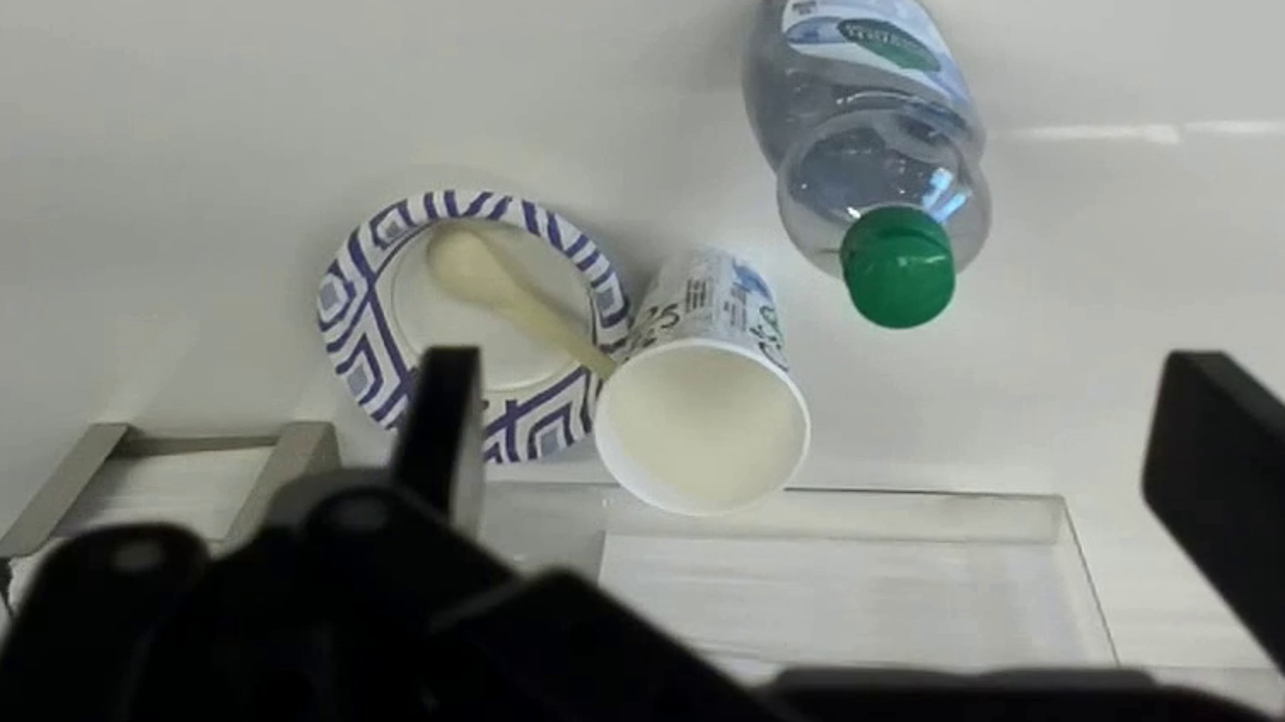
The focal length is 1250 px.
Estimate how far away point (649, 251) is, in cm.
59.6
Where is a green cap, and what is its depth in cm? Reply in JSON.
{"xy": [898, 255], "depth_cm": 36.1}
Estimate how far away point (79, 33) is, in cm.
57.4
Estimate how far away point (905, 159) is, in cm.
38.8
